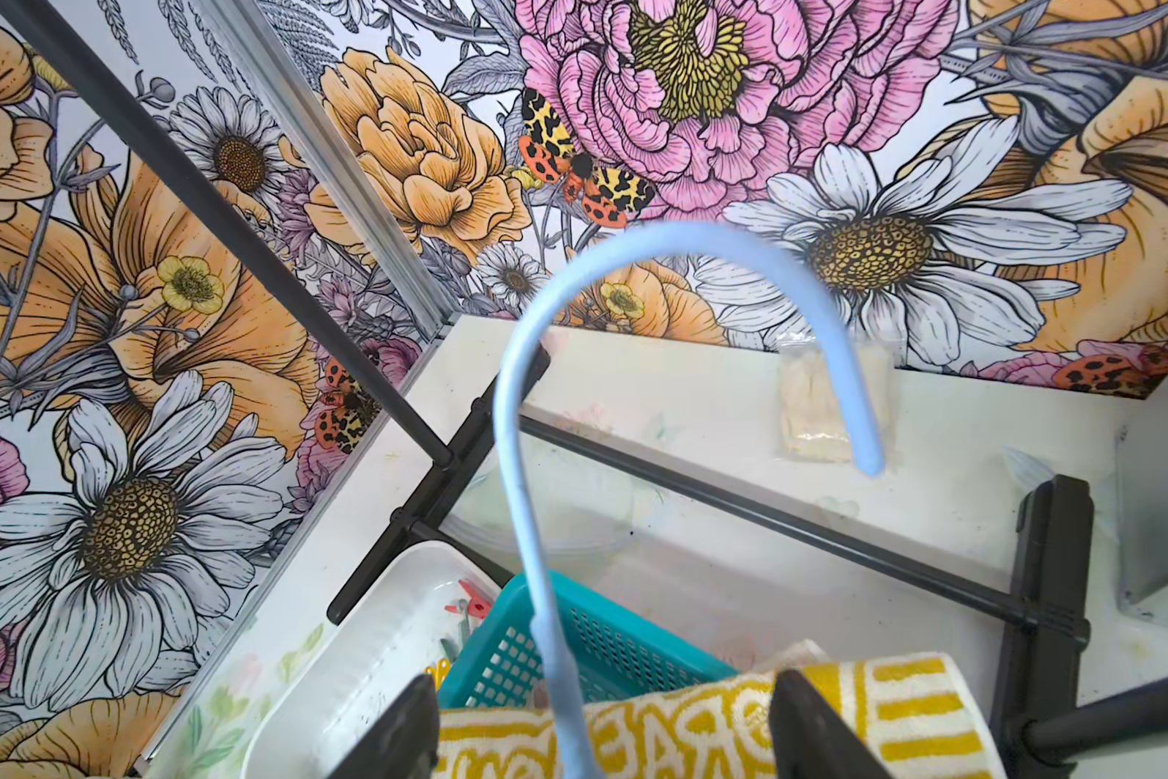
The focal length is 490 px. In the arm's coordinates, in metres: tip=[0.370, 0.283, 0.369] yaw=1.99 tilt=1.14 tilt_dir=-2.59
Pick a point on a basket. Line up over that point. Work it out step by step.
Basket: at (633, 661)
Spot straight below the gripper: (720, 773)
Gap right in the image: about -0.065 m
Gap up in the image: about 0.073 m
Image right, in the arm's axes = (cos(yaw), sin(yaw)) = (cos(1.99), sin(1.99)) = (-0.407, 0.913)
Image up, in the arm's axes = (-sin(yaw), cos(yaw)) = (-0.913, -0.407)
Move = gap right * image right + gap up * image up = -0.065 * (-0.407, 0.913) + 0.073 * (-0.913, -0.407) = (-0.040, -0.089) m
Goal = tip + move = (0.370, 0.283) + (-0.040, -0.089) = (0.330, 0.194) m
Length of the move = sqrt((-0.040)^2 + (-0.089)^2) = 0.098 m
Lined up before moving (within 0.02 m)? 0.098 >= 0.02, so no
